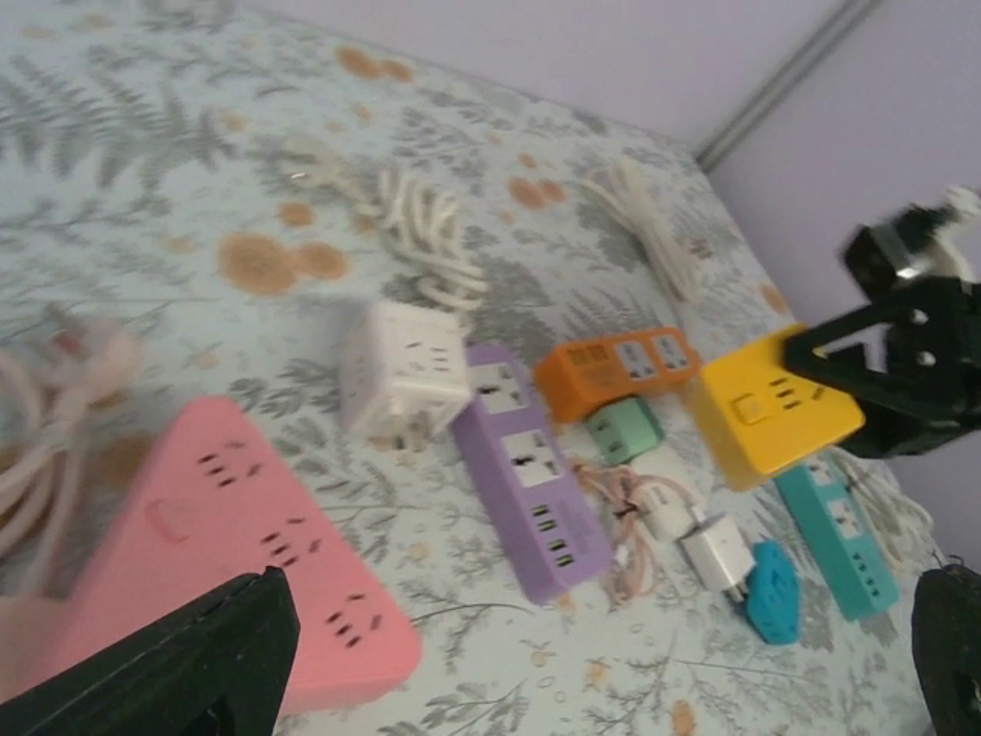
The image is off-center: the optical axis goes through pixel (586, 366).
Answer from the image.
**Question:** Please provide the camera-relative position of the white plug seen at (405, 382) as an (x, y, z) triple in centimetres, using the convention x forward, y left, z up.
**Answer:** [34.1, 9.3, -0.8]

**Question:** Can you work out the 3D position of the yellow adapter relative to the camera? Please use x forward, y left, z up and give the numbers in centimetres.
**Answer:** [31.1, -8.7, -2.4]

